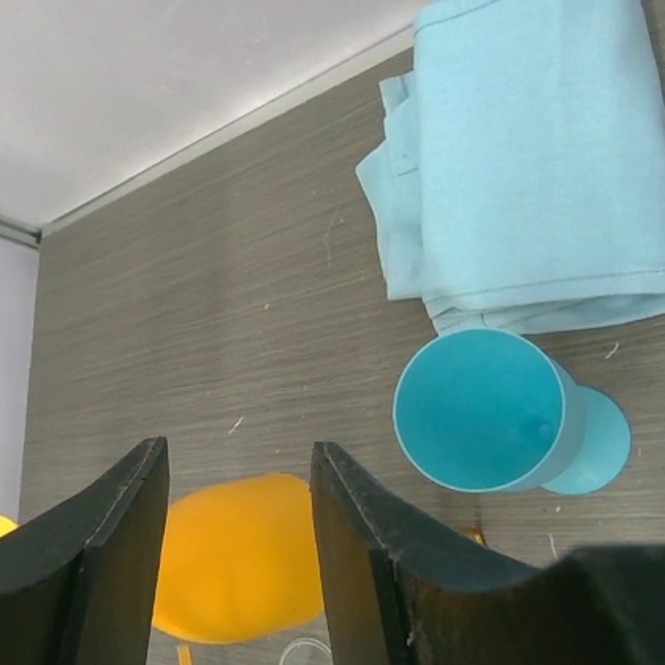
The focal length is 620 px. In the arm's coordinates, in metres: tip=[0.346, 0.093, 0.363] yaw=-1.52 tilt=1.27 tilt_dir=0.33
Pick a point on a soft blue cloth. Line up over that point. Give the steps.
Soft blue cloth: pixel (528, 189)
Where the gripper would land: (600, 520)
Offset right in the image ≈ 0.001 m
Offset up in the image ≈ 0.214 m
Image right, in the arm's axes = (cos(yaw), sin(yaw)) = (cos(-1.52), sin(-1.52)) = (0.051, -0.999)
Image up, in the arm's axes = (-sin(yaw), cos(yaw)) = (0.999, 0.051)
Move = offset right × image right + offset up × image up = 0.001 × (0.051, -0.999) + 0.214 × (0.999, 0.051) = (0.214, 0.010) m
New position = tip + move = (0.346, 0.093) + (0.214, 0.010) = (0.560, 0.103) m
Distance to move = √(0.214² + 0.010²) = 0.214 m
Lined up already (within 0.02 m)? 0.214 ≥ 0.02, so no
